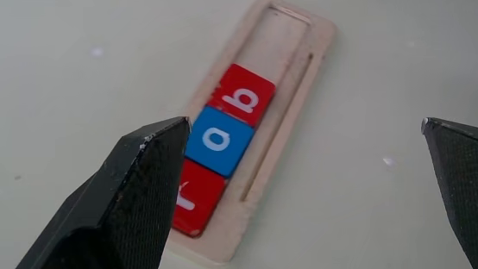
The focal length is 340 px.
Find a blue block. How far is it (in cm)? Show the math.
Position in the image: (219, 138)
Edges: (204, 166), (230, 115)
Apparent size = sqrt((230 - 204)^2 + (166 - 115)^2) = 57 px
True size: about 3.1 cm
Distance = focal length * true size / apparent size = 340 * 3.1 / 57 = 18.5 cm
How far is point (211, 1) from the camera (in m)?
0.226
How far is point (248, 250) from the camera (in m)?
0.163
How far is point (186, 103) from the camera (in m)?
0.192
